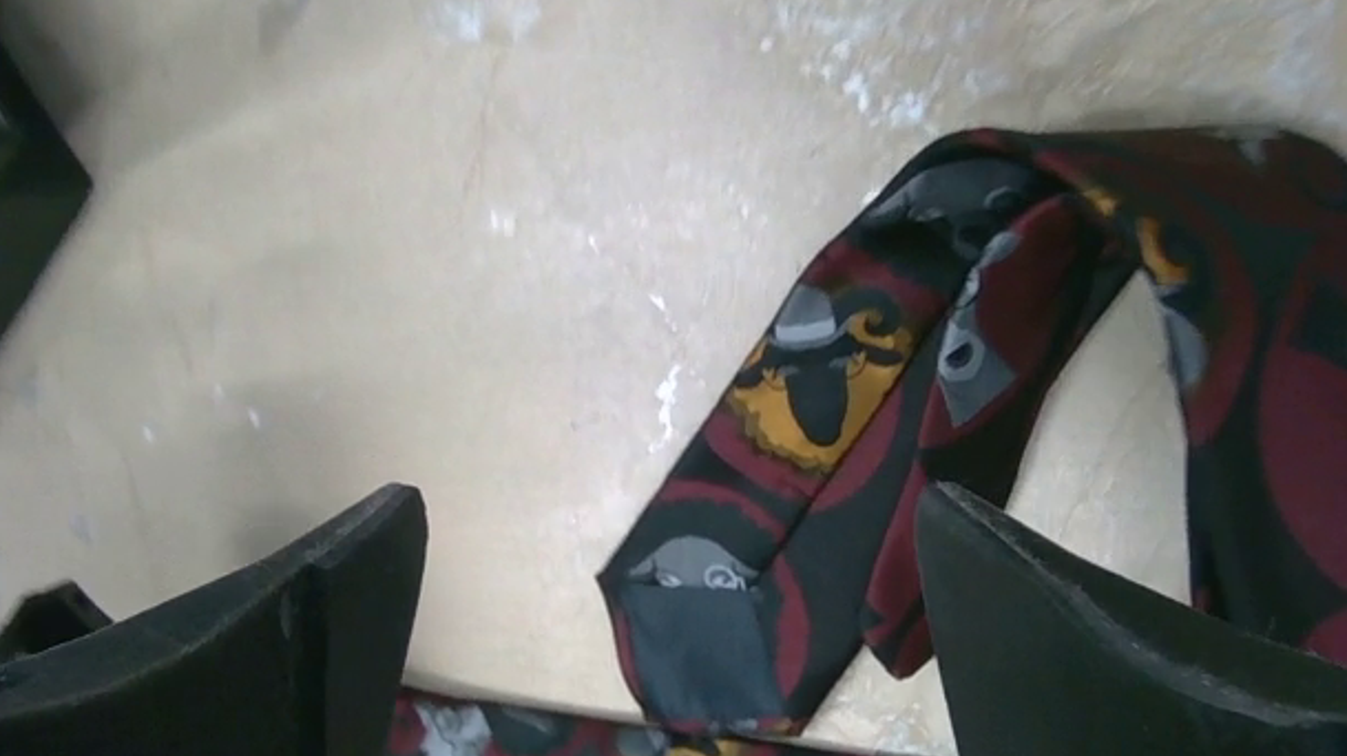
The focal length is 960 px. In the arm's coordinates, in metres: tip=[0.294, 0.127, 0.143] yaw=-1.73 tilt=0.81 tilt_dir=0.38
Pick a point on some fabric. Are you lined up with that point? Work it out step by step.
Fabric: pixel (742, 617)
Where the gripper would land if it went straight down: (893, 369)
Error right in the image: about -0.045 m
Error up in the image: about -0.082 m
Image right, in the arm's axes = (cos(yaw), sin(yaw)) = (cos(-1.73), sin(-1.73)) = (-0.159, -0.987)
Image up, in the arm's axes = (-sin(yaw), cos(yaw)) = (0.987, -0.159)
Move = error right * image right + error up * image up = -0.045 * (-0.159, -0.987) + (-0.082) * (0.987, -0.159) = (-0.074, 0.057) m
Target = tip + move = (0.294, 0.127) + (-0.074, 0.057) = (0.220, 0.184) m
Length of the move = sqrt((-0.074)^2 + 0.057^2) = 0.093 m
Lined up (within 0.02 m)? 0.093 >= 0.02, so no
